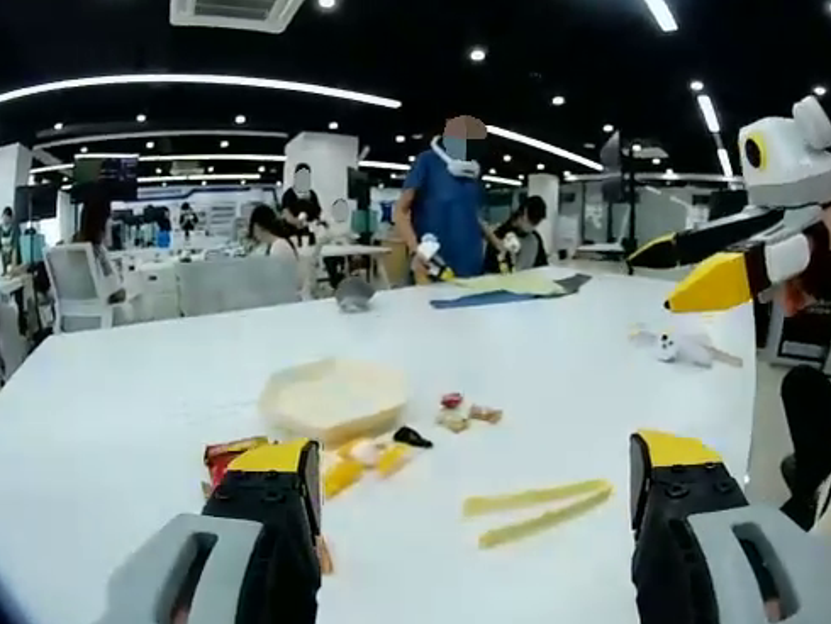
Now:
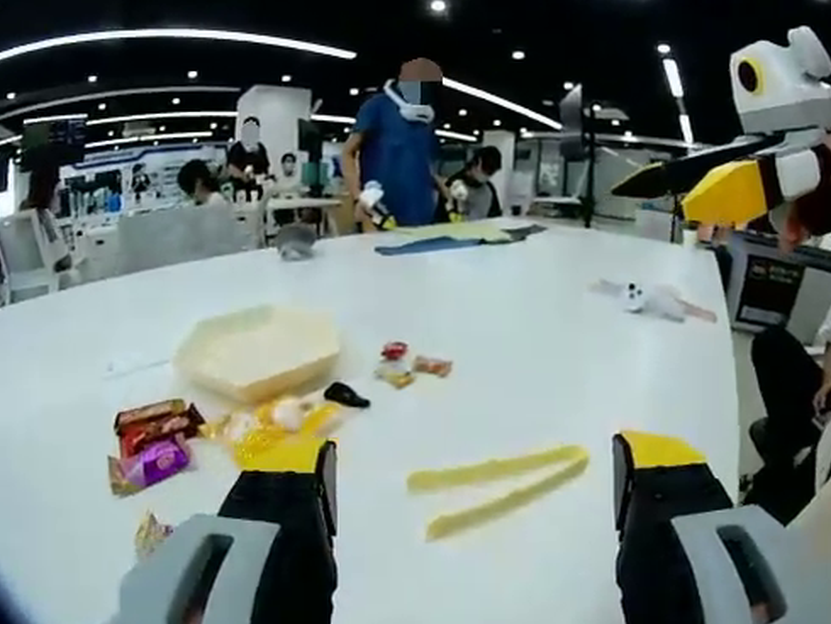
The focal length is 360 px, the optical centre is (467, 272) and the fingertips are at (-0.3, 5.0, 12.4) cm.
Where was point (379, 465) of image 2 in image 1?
[439, 494]
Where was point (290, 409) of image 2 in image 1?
[367, 448]
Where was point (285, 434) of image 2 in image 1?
[362, 469]
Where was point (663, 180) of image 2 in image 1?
[674, 252]
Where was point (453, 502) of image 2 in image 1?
[498, 523]
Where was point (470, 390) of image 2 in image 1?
[519, 434]
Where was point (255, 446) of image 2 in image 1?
[335, 478]
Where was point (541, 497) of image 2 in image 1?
[570, 519]
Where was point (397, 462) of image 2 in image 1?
[455, 492]
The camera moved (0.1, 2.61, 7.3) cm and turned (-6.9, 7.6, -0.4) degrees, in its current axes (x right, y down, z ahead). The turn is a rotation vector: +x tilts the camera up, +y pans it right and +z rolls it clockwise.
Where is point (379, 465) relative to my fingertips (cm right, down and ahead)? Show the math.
Match in image 1: (439, 494)
Lens distortion: too large to triangulate
Estimated depth ≈ 24.3 cm
Right of the camera ≈ -6.8 cm
Down from the camera ≈ 14.8 cm
Offset = (right, down, depth) − fingertips = (-6.8, 14.8, 24.3) − (-0.3, 5.0, 12.4) = (-6.5, 9.8, 11.9) cm
Would closing now pinch that exact spot? no
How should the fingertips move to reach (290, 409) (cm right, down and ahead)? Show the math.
Match in image 1: (367, 448)
Lens distortion: too large to triangulate
Estimated depth ≈ 26.4 cm
Right of the camera ≈ -15.1 cm
Down from the camera ≈ 11.6 cm
Offset = (right, down, depth) − fingertips = (-15.1, 11.6, 26.4) − (-0.3, 5.0, 12.4) = (-14.8, 6.6, 14.0) cm
Would closing now pinch that exact spot? no
